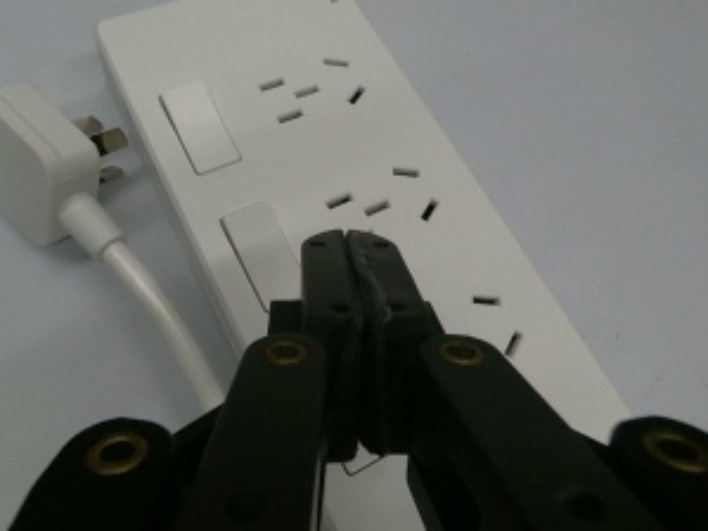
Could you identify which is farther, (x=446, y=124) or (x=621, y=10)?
(x=621, y=10)

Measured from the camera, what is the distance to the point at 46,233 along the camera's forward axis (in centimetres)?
13.6

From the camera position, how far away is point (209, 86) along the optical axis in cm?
15.2

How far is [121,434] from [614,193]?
0.196 metres

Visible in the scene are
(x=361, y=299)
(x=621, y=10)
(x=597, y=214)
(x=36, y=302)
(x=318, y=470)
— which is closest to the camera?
(x=318, y=470)

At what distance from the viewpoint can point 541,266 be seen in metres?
0.183

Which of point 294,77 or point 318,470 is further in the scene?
point 294,77

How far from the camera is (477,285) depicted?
0.145 m

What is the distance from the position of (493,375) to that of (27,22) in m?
0.201

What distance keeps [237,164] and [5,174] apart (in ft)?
0.207

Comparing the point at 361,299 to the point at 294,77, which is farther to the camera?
the point at 294,77

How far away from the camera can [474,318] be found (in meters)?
0.141

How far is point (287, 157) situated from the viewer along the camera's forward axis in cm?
14.8

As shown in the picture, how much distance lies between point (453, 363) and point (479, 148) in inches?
5.49

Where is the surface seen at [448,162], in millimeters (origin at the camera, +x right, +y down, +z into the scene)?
(28, -31, 159)

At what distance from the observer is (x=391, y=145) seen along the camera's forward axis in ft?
0.515

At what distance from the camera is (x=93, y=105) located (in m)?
0.169

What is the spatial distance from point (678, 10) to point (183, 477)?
0.967ft

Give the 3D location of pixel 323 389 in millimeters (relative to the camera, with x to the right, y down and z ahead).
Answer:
(-4, 16, 66)

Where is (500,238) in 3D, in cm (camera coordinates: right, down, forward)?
(4.2, -0.8, 15.2)

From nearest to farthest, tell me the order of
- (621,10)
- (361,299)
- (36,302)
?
(361,299) → (36,302) → (621,10)

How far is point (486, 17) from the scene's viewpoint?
22.5 cm

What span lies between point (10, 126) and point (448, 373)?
12.1cm
